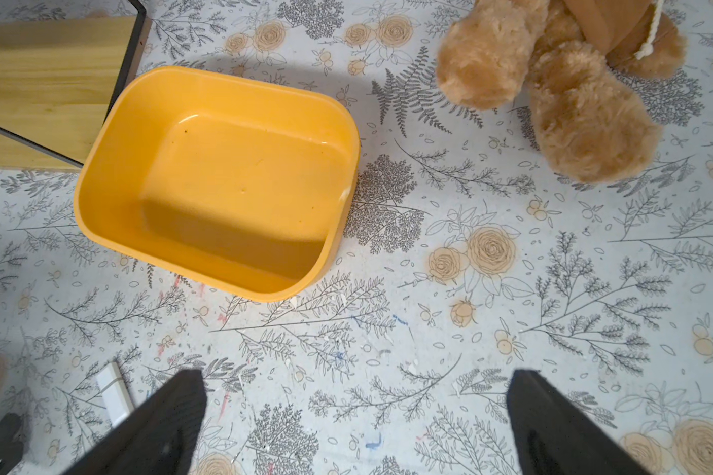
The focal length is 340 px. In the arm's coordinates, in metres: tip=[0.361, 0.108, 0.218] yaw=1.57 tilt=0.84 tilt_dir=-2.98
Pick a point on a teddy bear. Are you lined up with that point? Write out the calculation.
Teddy bear: pixel (568, 20)
Where the gripper would land if it went straight down: (398, 351)
Offset right in the picture ≈ 0.142 m
Offset up in the picture ≈ 0.225 m
Picture right, in the arm's axes = (cos(yaw), sin(yaw)) = (cos(1.57), sin(1.57)) = (0.001, 1.000)
Picture up, in the arm's axes = (-sin(yaw), cos(yaw)) = (-1.000, 0.001)
Move = offset right × picture right + offset up × picture up = 0.142 × (0.001, 1.000) + 0.225 × (-1.000, 0.001) = (-0.225, 0.142) m
Target = tip + move = (0.361, 0.108) + (-0.225, 0.142) = (0.136, 0.250) m
Distance to move = √((-0.225)² + 0.142²) = 0.266 m
Lined up (within 0.02 m)? 0.266 ≥ 0.02, so no
